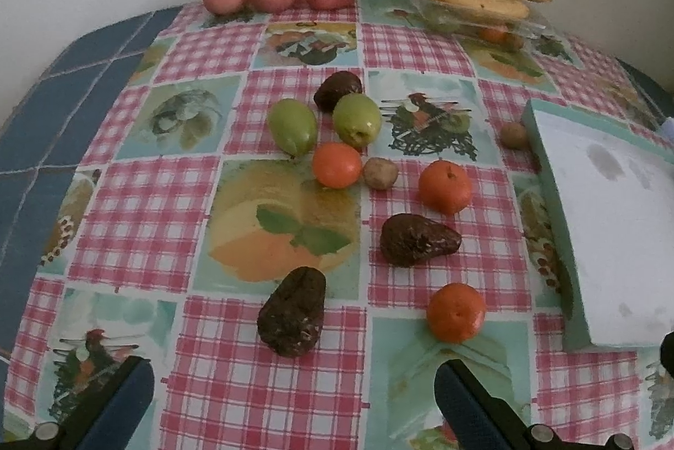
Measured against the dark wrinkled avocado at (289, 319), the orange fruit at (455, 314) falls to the right in the image.
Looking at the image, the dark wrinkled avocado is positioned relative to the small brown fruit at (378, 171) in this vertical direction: down.
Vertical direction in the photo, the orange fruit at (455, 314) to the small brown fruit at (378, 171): up.
